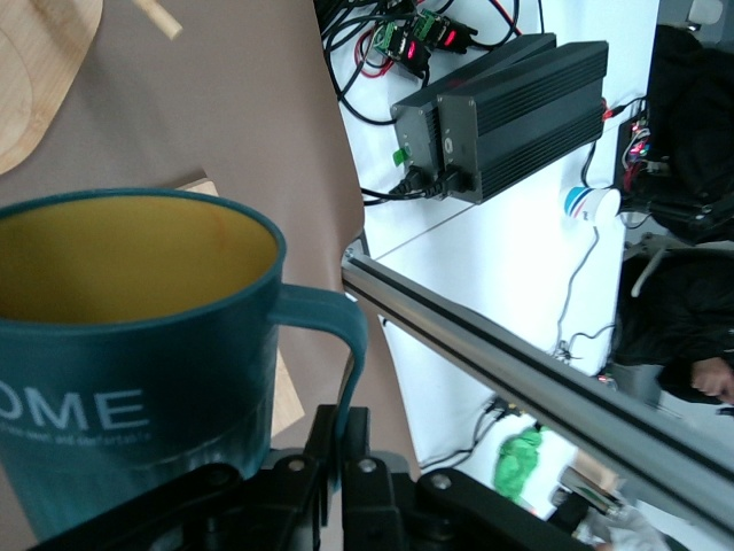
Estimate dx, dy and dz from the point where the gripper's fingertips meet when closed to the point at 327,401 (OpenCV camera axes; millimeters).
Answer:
(-49, 104, 449)

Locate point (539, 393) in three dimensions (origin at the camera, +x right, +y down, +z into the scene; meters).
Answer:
(0.129, 0.086, 0.337)

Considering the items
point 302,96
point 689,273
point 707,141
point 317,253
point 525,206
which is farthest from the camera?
point 689,273

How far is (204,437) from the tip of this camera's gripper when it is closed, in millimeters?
64

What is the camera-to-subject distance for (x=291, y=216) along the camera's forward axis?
1.589ft

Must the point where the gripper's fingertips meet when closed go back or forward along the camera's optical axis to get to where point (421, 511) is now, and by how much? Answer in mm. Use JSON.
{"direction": "back", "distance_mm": 57}

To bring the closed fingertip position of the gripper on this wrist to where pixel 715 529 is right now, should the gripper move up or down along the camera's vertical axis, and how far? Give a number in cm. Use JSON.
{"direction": "down", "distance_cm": 7.6}

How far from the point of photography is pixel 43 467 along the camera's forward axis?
0.350 ft

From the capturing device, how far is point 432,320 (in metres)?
0.43

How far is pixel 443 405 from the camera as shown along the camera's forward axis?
0.82m

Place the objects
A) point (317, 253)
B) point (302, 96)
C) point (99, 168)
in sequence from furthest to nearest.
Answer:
1. point (317, 253)
2. point (302, 96)
3. point (99, 168)

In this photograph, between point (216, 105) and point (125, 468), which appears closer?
point (125, 468)

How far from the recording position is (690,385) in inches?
53.94

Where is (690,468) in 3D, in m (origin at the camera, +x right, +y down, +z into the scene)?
(0.192, 0.113, 0.264)

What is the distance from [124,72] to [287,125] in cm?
14.9

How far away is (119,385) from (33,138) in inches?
13.11

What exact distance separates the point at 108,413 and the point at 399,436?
0.72 m

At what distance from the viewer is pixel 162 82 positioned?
37.7 cm

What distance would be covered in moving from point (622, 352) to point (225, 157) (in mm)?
1649

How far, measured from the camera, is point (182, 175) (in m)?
0.41

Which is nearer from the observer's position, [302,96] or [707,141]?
[302,96]

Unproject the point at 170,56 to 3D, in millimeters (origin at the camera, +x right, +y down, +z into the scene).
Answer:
(-170, -190, 374)

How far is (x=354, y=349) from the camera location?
0.12m

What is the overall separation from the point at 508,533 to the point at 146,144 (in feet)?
1.34

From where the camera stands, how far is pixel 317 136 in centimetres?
47.4

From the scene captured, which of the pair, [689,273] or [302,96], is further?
[689,273]

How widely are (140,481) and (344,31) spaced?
0.47 meters
